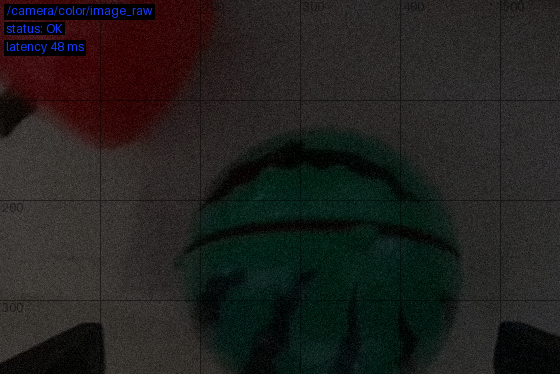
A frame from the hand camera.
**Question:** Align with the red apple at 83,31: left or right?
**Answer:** left

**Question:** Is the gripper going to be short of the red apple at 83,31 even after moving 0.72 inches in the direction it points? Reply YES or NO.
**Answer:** YES

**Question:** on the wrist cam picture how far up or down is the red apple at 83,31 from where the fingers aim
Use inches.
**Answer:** 2 up

